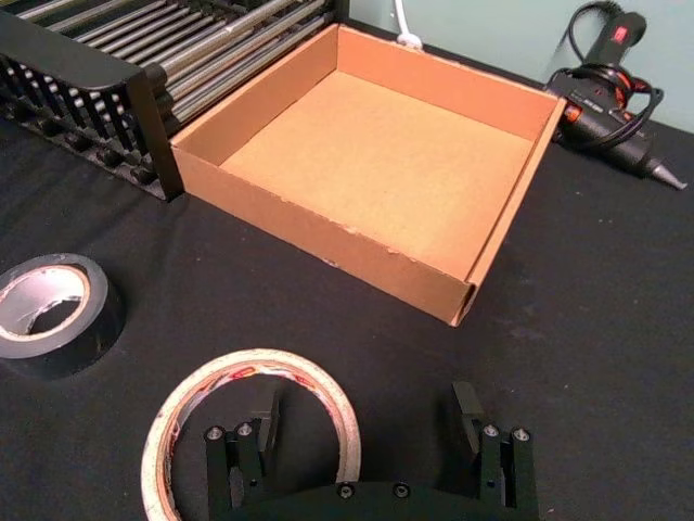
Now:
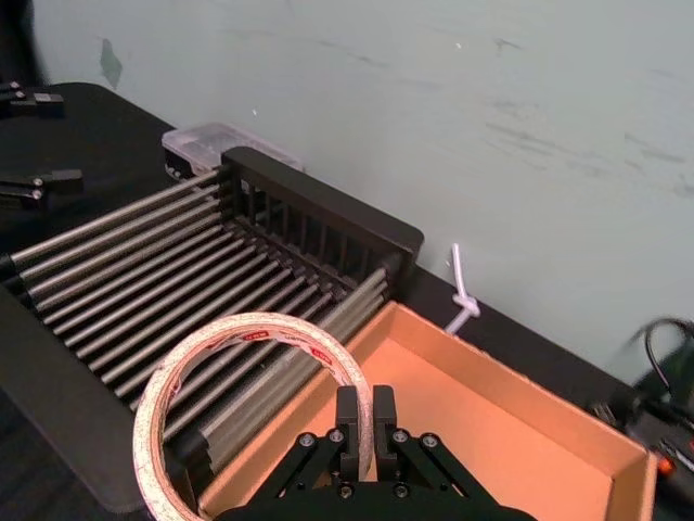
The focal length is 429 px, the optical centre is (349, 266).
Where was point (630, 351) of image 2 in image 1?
[559, 56]
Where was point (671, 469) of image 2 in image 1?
[579, 113]
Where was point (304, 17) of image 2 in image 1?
out of view
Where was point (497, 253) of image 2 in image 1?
out of view
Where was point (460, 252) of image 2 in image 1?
out of view
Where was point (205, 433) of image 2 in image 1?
[161, 66]
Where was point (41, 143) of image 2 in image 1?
out of view
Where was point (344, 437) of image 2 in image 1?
on the gripper
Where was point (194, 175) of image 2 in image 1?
out of view
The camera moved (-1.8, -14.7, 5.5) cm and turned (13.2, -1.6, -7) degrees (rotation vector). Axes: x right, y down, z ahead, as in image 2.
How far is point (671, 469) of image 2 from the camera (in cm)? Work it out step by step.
In image 1: (579, 113)
Lens distortion: small
Without the rotation = (579, 113) rotated by (-13.2, 1.6, 7) degrees = (594, 244)
Shift in y = 244 - 469 = -225 px
Pixels from centre = 244 - 266 = -22 px
Depth = (focal length * move down - pixels from centre * move ahead) / shift = (429 * (-14.7) - (-22) * 5.5) / (-225) = (-6306.3 - (-121)) / (-225) = -6185.3 / (-225) = 27.5 cm
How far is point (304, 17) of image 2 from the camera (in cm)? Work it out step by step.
In image 1: out of view, so can't triangulate
Depth by eye ≈ 41.7 cm
